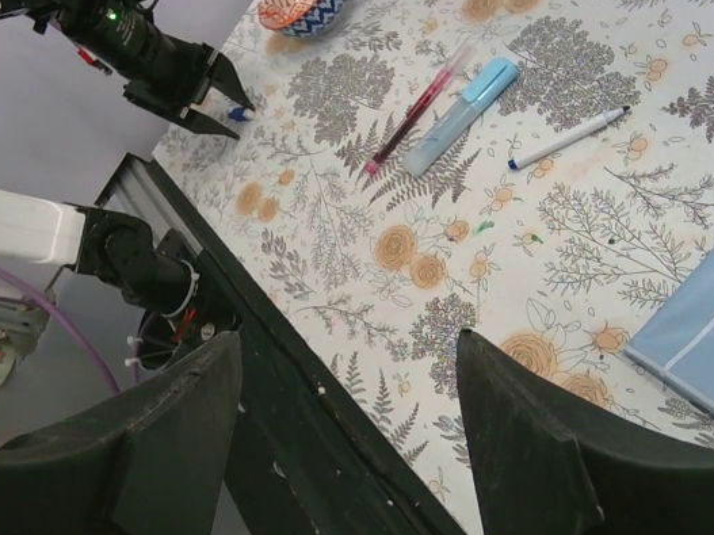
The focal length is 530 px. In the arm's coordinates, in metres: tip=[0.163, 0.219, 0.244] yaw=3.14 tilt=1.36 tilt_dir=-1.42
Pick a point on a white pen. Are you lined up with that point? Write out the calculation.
White pen: pixel (599, 122)
Where the gripper would land if lowered straight down: (577, 437)
Error right in the picture ≈ 0.054 m
Error up in the picture ≈ 0.204 m
Picture right, in the arm's axes = (cos(yaw), sin(yaw)) = (cos(3.14), sin(3.14)) = (-1.000, 0.002)
Picture up, in the arm's axes = (-sin(yaw), cos(yaw)) = (-0.002, -1.000)
Move = error right × picture right + error up × picture up = 0.054 × (-1.000, 0.002) + 0.204 × (-0.002, -1.000) = (-0.054, -0.204) m
New position = tip + move = (0.163, 0.219) + (-0.054, -0.204) = (0.109, 0.015) m
Distance to move = √((-0.054)² + (-0.204)²) = 0.211 m
Lined up (within 0.02 m)? 0.211 ≥ 0.02, so no
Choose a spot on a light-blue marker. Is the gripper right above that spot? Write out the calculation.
Light-blue marker: pixel (499, 72)
Where the gripper would land if lowered straight down: (577, 437)
Error right in the picture ≈ -0.006 m
Error up in the picture ≈ 0.277 m
Picture right, in the arm's axes = (cos(yaw), sin(yaw)) = (cos(3.14), sin(3.14)) = (-1.000, 0.002)
Picture up, in the arm's axes = (-sin(yaw), cos(yaw)) = (-0.002, -1.000)
Move = error right × picture right + error up × picture up = -0.006 × (-1.000, 0.002) + 0.277 × (-0.002, -1.000) = (0.005, -0.277) m
New position = tip + move = (0.163, 0.219) + (0.005, -0.277) = (0.168, -0.058) m
Distance to move = √(0.005² + (-0.277)²) = 0.277 m
Lined up (within 0.02 m)? 0.277 ≥ 0.02, so no
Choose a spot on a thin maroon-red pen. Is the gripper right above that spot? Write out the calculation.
Thin maroon-red pen: pixel (464, 54)
Where the gripper would land if lowered straight down: (577, 437)
Error right in the picture ≈ -0.037 m
Error up in the picture ≈ 0.321 m
Picture right, in the arm's axes = (cos(yaw), sin(yaw)) = (cos(3.14), sin(3.14)) = (-1.000, 0.002)
Picture up, in the arm's axes = (-sin(yaw), cos(yaw)) = (-0.002, -1.000)
Move = error right × picture right + error up × picture up = -0.037 × (-1.000, 0.002) + 0.321 × (-0.002, -1.000) = (0.036, -0.321) m
New position = tip + move = (0.163, 0.219) + (0.036, -0.321) = (0.199, -0.102) m
Distance to move = √(0.036² + (-0.321)²) = 0.323 m
Lined up (within 0.02 m)? 0.323 ≥ 0.02, so no
